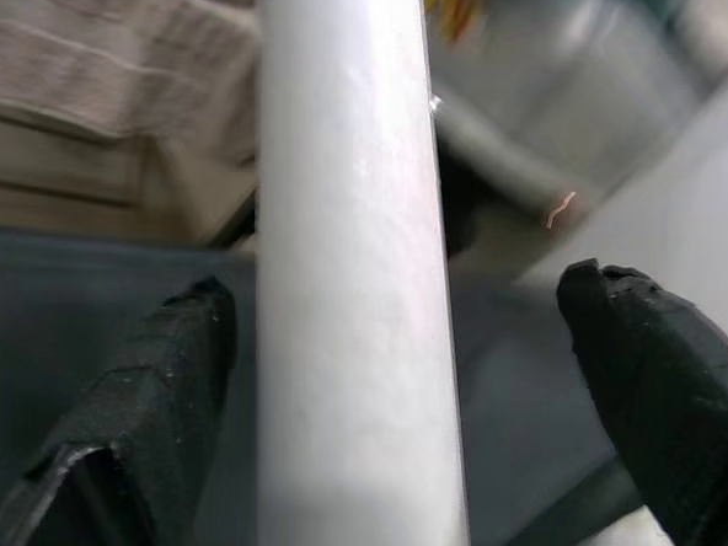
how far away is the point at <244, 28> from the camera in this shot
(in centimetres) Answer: 63.8 cm.
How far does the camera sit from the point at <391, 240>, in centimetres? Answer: 8.5 cm.
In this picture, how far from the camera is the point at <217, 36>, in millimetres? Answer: 632 mm.
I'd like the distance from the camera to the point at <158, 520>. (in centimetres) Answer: 6.5 cm.
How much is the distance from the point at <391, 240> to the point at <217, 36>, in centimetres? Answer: 65.2 cm.
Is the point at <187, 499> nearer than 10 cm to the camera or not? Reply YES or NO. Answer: YES.
